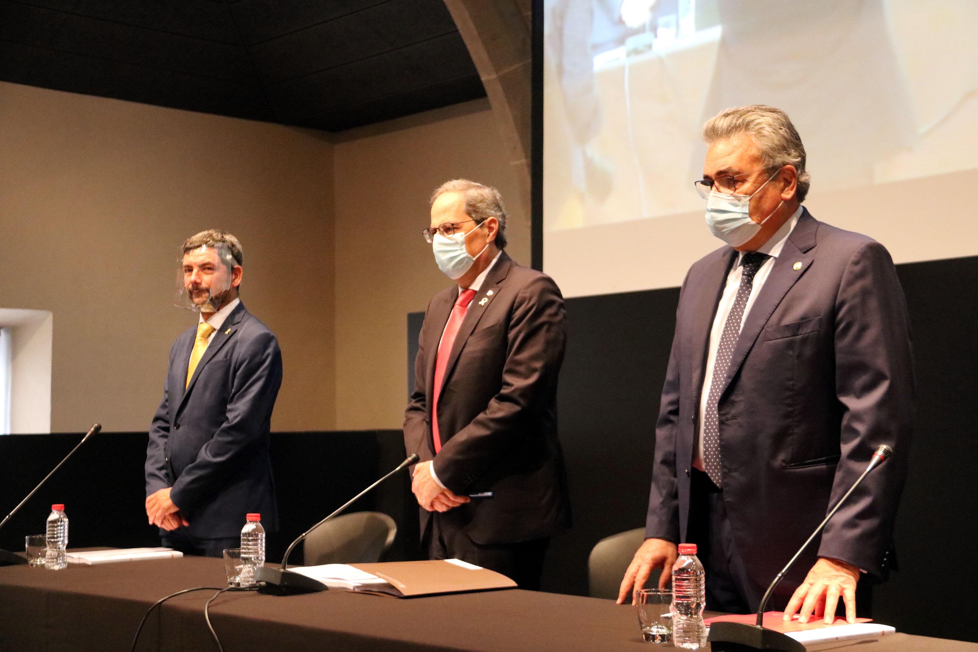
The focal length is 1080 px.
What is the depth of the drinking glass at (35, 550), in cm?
257.0
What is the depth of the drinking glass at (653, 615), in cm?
159.0
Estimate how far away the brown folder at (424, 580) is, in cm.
210.0
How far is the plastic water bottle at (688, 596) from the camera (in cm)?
161.0
